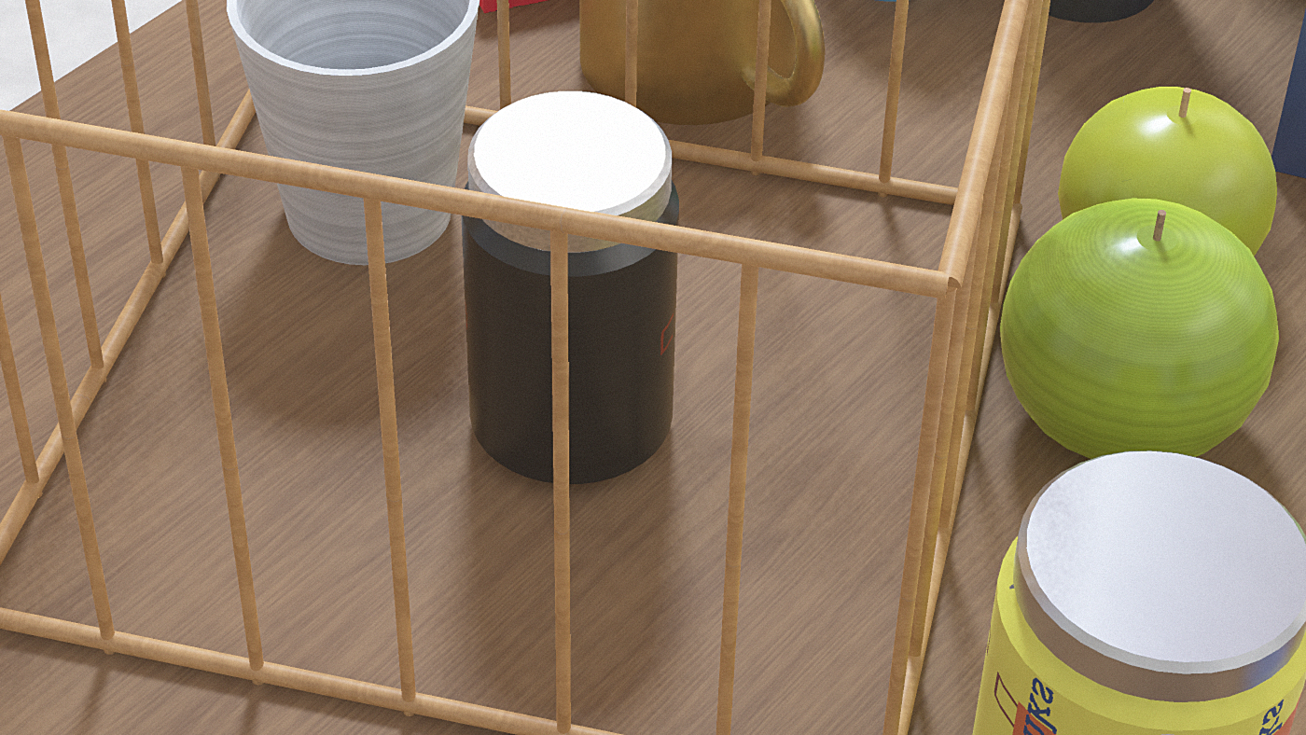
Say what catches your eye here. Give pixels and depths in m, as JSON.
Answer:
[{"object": "cup", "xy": [359, 106], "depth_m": 0.832}]

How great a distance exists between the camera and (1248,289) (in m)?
0.79

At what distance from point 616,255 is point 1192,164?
0.671 feet

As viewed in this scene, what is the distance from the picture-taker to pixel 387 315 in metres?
0.65

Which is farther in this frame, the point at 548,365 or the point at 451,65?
the point at 451,65

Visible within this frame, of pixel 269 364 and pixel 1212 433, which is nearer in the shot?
pixel 1212 433

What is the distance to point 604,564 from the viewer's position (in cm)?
79.7

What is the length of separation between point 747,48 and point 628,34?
5.2cm

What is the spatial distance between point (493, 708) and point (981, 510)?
16.9cm

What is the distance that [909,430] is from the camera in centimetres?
84.0

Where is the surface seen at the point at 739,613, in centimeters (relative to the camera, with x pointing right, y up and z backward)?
(2.6, -7.3, -78.4)

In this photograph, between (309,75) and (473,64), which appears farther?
(473,64)

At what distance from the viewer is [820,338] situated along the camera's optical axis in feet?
2.85

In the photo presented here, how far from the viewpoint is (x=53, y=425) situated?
32.86 inches

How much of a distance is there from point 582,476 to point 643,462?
2.1cm

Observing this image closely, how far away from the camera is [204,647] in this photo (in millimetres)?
771

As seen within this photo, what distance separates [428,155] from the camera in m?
0.86

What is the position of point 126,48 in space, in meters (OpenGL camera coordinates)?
(-0.163, 0.099, -0.818)
